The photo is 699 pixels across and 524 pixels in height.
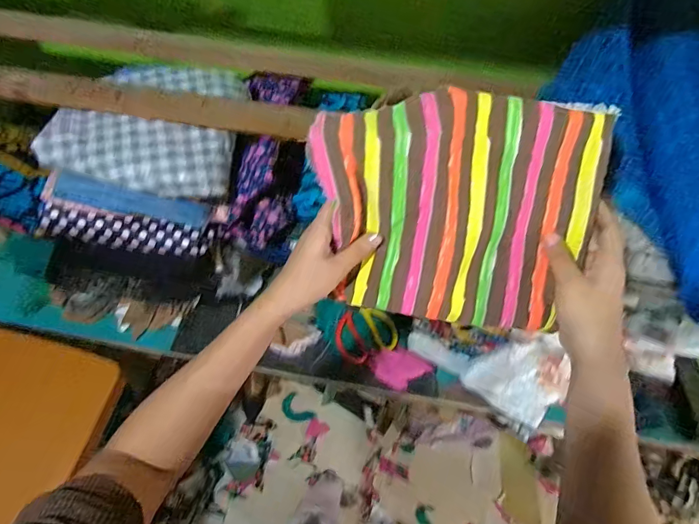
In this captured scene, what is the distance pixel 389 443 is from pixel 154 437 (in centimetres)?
106.7

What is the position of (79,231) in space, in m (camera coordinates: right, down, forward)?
(-0.386, -0.043, 0.547)

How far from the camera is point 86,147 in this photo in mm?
472

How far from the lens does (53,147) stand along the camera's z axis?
471 millimetres

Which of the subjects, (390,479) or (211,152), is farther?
(390,479)

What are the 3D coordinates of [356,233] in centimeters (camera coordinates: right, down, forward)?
(0.5, -2.7, 37.2)

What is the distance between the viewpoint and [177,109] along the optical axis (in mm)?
507

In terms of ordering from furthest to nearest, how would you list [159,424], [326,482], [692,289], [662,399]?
[326,482]
[662,399]
[692,289]
[159,424]

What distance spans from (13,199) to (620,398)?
89.5 cm

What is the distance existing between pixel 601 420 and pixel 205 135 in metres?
0.521

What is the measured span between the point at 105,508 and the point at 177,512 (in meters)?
1.023

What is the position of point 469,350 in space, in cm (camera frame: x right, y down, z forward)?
(22.6, 16.9, 77.7)

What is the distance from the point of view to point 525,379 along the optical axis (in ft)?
2.201

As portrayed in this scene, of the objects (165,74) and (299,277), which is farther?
(165,74)

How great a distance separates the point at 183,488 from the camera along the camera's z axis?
3.741 feet

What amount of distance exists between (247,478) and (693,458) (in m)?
1.344

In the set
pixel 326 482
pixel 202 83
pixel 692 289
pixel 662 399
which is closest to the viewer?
pixel 692 289

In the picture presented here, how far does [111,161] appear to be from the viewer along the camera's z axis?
471mm

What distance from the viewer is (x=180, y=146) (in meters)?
0.498

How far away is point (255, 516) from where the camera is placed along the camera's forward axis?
1.133m

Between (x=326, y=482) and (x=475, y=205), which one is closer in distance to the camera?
(x=475, y=205)

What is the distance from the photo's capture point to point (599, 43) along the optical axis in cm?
52.1

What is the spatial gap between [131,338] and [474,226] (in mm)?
749
